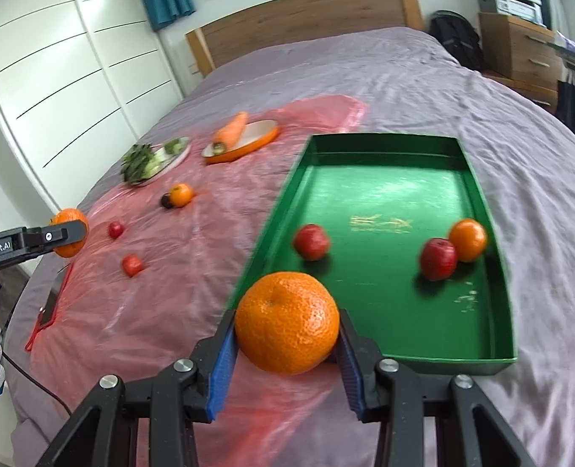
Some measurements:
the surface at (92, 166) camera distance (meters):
1.037
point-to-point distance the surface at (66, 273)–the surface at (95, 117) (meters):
1.093
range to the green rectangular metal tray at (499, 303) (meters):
0.145
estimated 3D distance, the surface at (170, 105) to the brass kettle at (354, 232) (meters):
not found
